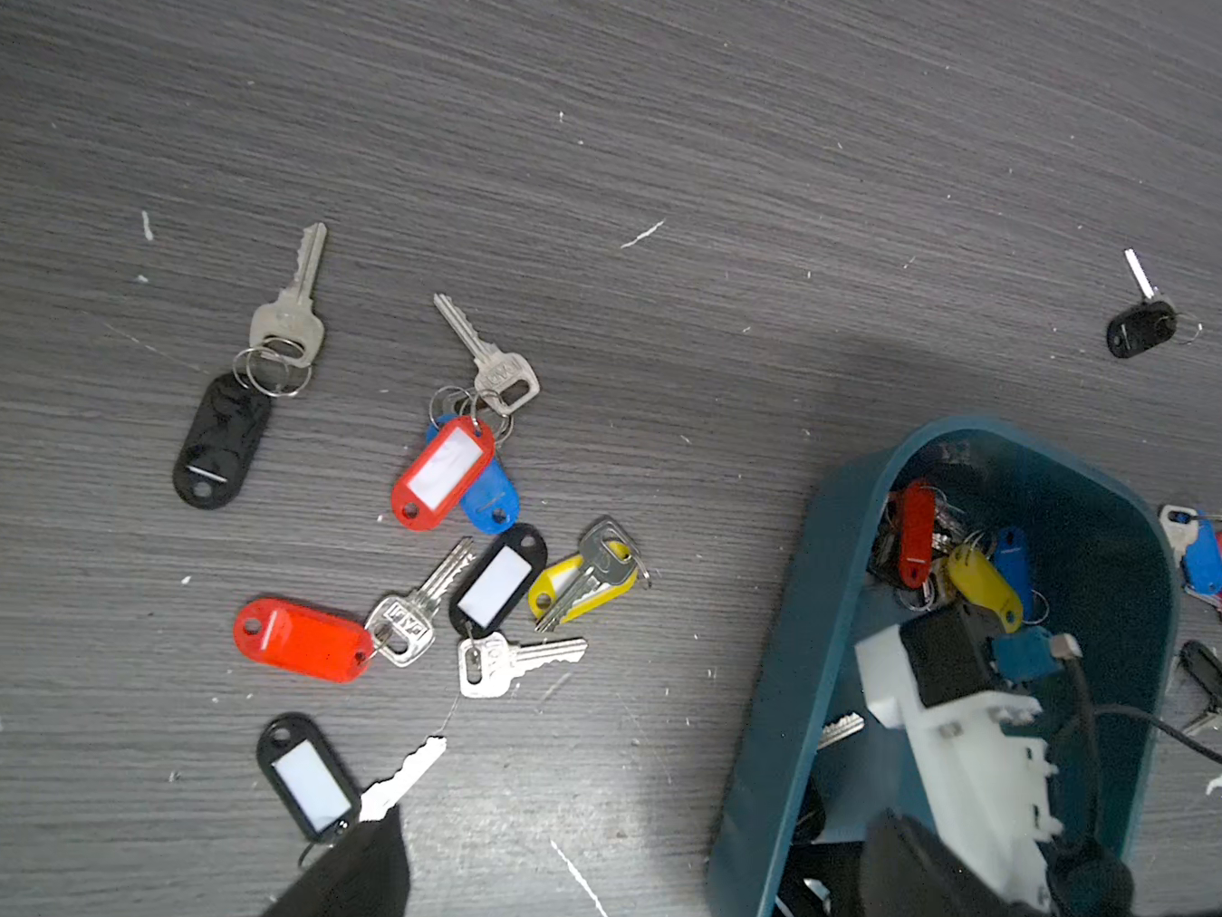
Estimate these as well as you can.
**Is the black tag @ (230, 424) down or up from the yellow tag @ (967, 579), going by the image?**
Up.

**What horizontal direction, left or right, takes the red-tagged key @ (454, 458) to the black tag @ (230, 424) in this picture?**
Left.

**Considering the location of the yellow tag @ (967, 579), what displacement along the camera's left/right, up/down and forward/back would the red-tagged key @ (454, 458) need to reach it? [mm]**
Right by 229 millimetres; down by 50 millimetres; forward by 54 millimetres.

